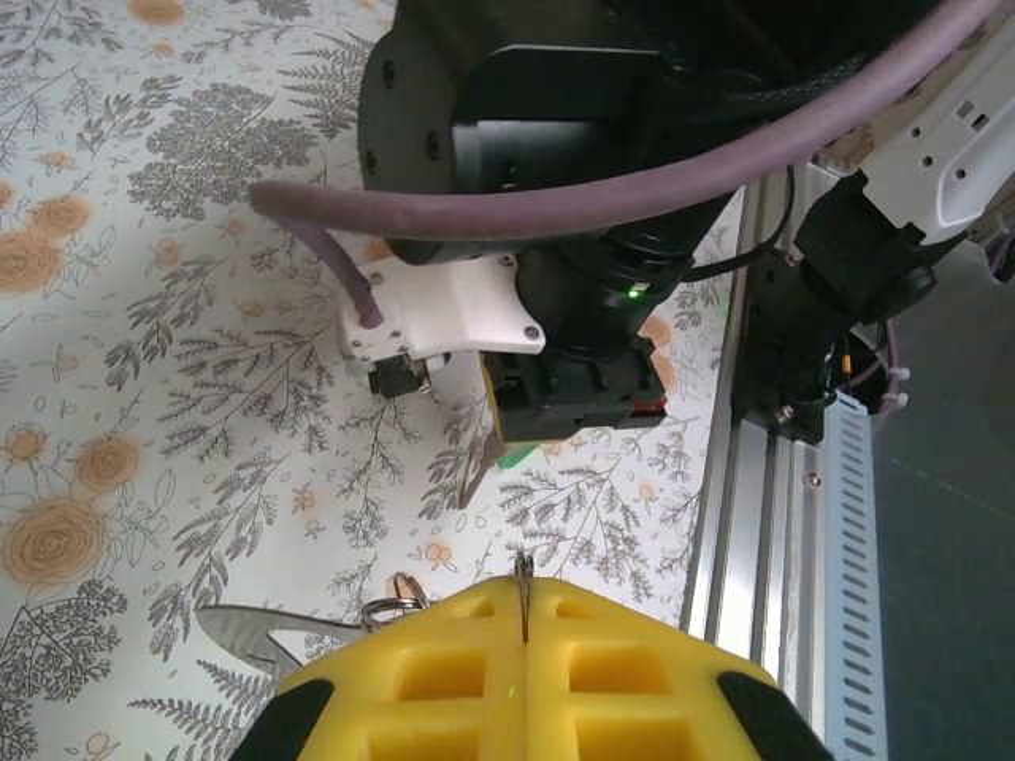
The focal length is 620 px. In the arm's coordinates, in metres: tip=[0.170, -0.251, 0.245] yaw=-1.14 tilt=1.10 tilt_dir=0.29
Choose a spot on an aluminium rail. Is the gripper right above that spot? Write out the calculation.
Aluminium rail: at (763, 523)
Going straight down, the gripper lands at: (382, 749)
Gap right in the image ~ 0.231 m
Gap up in the image ~ 0.132 m
Image right, in the arm's axes = (cos(yaw), sin(yaw)) = (cos(-1.14), sin(-1.14)) = (0.418, -0.909)
Image up, in the arm's axes = (-sin(yaw), cos(yaw)) = (0.909, 0.418)
Move = gap right * image right + gap up * image up = 0.231 * (0.418, -0.909) + 0.132 * (0.909, 0.418) = (0.217, -0.155) m
New position = tip + move = (0.170, -0.251) + (0.217, -0.155) = (0.387, -0.406) m
Length of the move = sqrt(0.217**2 + (-0.155)**2) = 0.267 m
Lined up (within 0.02 m)? 0.267 >= 0.02, so no
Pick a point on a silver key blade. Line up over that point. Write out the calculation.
Silver key blade: at (254, 631)
Going straight down, the gripper lands at: (382, 749)
Gap right in the image ~ -0.065 m
Gap up in the image ~ 0.045 m
Image right, in the arm's axes = (cos(yaw), sin(yaw)) = (cos(-1.14), sin(-1.14)) = (0.418, -0.909)
Image up, in the arm's axes = (-sin(yaw), cos(yaw)) = (0.909, 0.418)
Move = gap right * image right + gap up * image up = -0.065 * (0.418, -0.909) + 0.045 * (0.909, 0.418) = (0.014, 0.078) m
New position = tip + move = (0.170, -0.251) + (0.014, 0.078) = (0.184, -0.173) m
Length of the move = sqrt(0.014**2 + 0.078**2) = 0.079 m
Lined up before moving (within 0.02 m)? 0.079 >= 0.02, so no
